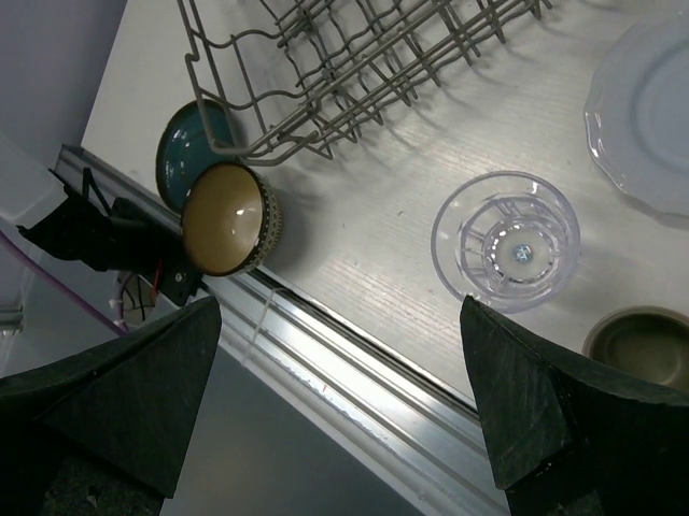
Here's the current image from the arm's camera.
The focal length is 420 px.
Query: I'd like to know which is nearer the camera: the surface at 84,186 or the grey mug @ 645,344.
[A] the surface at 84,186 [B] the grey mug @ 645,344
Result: [B]
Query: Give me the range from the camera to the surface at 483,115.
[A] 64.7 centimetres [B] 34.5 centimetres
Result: [B]
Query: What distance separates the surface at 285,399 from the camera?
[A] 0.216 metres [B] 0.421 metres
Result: [B]
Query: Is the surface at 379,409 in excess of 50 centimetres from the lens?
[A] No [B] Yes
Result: [A]
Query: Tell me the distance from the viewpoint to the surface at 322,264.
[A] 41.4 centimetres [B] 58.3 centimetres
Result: [A]
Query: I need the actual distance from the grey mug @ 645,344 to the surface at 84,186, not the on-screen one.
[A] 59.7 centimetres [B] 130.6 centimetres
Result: [A]
